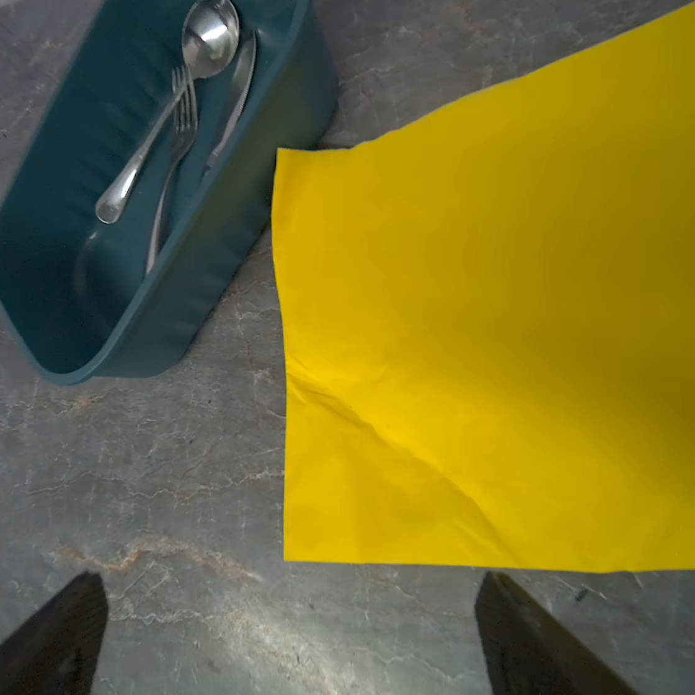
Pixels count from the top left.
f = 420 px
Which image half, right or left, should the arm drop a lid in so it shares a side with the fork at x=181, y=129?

Left.

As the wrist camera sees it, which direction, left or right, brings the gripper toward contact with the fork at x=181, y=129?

Left.

